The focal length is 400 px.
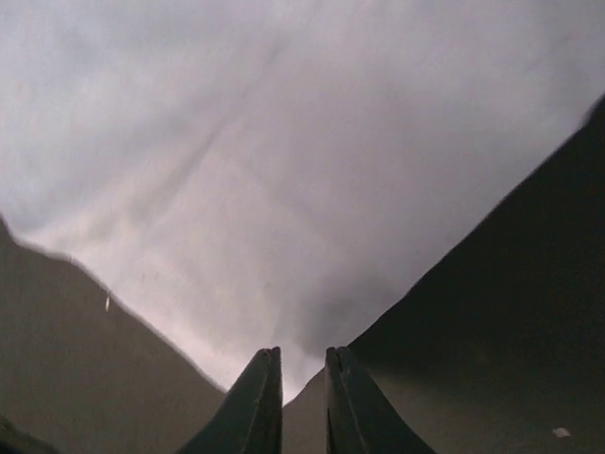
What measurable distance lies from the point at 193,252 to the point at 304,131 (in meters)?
0.045

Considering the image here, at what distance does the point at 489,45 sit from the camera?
88mm

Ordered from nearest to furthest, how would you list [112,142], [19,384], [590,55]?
1. [590,55]
2. [112,142]
3. [19,384]

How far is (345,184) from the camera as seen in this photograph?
100 millimetres

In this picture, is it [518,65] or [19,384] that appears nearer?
[518,65]

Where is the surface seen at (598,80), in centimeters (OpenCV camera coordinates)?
(6.4, -3.1, 8.6)

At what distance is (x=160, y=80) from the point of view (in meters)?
0.101

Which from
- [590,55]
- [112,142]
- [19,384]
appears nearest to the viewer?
[590,55]

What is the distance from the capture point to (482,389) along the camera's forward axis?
10.6cm

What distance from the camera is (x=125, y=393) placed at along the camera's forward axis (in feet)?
0.409

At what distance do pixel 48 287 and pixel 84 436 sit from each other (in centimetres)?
5.4

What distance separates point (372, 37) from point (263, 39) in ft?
0.084

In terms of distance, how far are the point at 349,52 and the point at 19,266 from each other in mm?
115

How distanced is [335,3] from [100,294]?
0.336ft

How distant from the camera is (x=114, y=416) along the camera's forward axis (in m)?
0.128

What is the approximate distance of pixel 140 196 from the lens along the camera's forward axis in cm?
10.9

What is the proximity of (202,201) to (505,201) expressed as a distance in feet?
0.248

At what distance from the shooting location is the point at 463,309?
0.102 metres

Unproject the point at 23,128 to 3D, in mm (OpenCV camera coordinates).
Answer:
(-79, -28, 109)

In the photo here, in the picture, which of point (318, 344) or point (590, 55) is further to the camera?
point (318, 344)

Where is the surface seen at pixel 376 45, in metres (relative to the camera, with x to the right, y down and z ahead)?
(0.017, -0.042, 0.091)

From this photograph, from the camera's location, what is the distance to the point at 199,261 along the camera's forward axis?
4.33 inches
